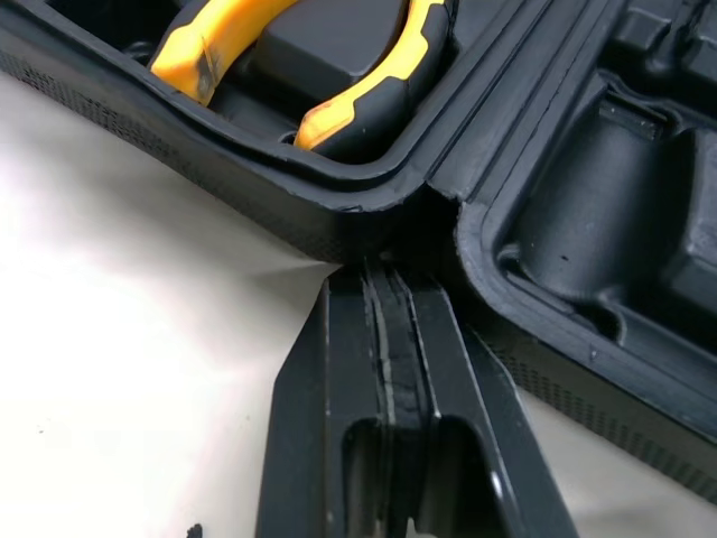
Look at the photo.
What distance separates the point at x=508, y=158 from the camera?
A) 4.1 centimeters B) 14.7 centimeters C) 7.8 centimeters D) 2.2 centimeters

C

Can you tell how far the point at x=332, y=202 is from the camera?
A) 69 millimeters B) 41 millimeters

A

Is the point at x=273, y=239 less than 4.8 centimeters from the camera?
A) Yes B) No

B

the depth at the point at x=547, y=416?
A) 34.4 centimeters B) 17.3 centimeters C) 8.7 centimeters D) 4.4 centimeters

C

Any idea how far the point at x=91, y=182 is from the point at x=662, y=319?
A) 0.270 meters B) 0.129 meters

B

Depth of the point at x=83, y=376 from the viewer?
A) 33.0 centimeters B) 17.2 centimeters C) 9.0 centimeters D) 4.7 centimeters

C

